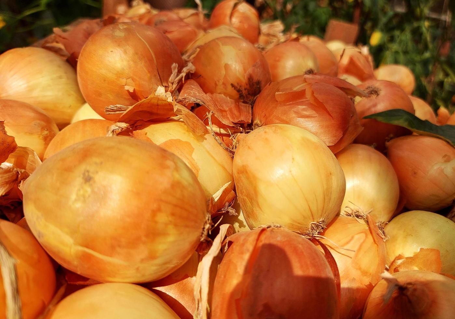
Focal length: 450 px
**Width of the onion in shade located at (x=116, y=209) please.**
7.2 cm.

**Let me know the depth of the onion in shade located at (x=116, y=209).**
22.2 cm.

